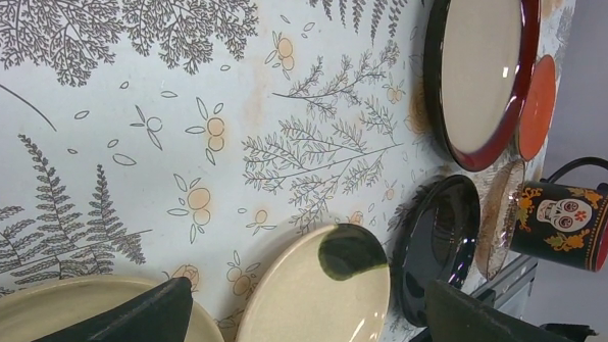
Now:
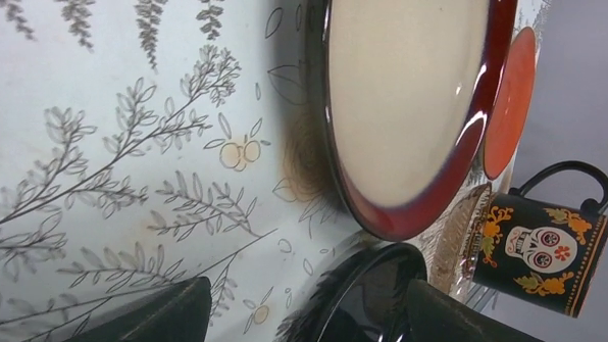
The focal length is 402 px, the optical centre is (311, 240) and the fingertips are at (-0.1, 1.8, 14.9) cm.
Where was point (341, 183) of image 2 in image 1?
[443, 123]
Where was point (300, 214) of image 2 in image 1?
[413, 140]
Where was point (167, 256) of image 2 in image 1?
[362, 136]
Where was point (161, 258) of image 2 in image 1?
[360, 136]
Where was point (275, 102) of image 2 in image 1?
[410, 73]
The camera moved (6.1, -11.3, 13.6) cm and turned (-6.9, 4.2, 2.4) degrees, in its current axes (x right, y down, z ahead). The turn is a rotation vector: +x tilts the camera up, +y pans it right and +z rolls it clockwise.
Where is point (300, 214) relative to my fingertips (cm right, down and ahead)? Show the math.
In image 1: (413, 140)
Lens distortion: small
With the camera's turn undone = (413, 140) rotated by (6.9, -4.2, -2.4) degrees = (380, 85)
Disparity in y = 85 - 214 = -129 px
Pixels from centre = 85 - 240 = -155 px
Depth = (focal length · move down - pixels from centre · move ahead) / disparity = (402 · (-11.3) - (-155) · 13.6) / (-129) = (-4542.6 - (-2108)) / (-129) = -2434.6 / (-129) = 18.9 cm
Right of the camera = (x - centre x) · depth / focal length = (300 - 311) · 18.9 / 402 = -0.5 cm
Down from the camera = (y - centre y) · depth / focal length = (214 - 240) · 18.9 / 402 = -1.2 cm
Offset = (right, down, depth) - fingertips = (-0.5, -1.2, 18.9) - (-0.1, 1.8, 14.9) = (-0.4, -3.0, 4.0) cm
Between the fingers? no
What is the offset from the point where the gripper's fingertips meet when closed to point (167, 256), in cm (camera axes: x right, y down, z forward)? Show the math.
In image 1: (362, 136)
Lens distortion: small
With the camera's turn undone = (362, 136) rotated by (6.9, -4.2, -2.4) degrees = (328, 82)
Disparity in y = 82 - 256 = -174 px
Pixels from centre = 82 - 240 = -158 px
Depth = (focal length · move down - pixels from centre · move ahead) / disparity = (402 · (-11.3) - (-158) · 13.6) / (-174) = (-4542.6 - (-2148.8)) / (-174) = -2393.8 / (-174) = 13.8 cm
Right of the camera = (x - centre x) · depth / focal length = (167 - 311) · 13.8 / 402 = -4.9 cm
Down from the camera = (y - centre y) · depth / focal length = (256 - 240) · 13.8 / 402 = 0.5 cm
Offset = (right, down, depth) - fingertips = (-4.9, 0.5, 13.8) - (-0.1, 1.8, 14.9) = (-4.8, -1.3, -1.1) cm
Between the fingers? maybe
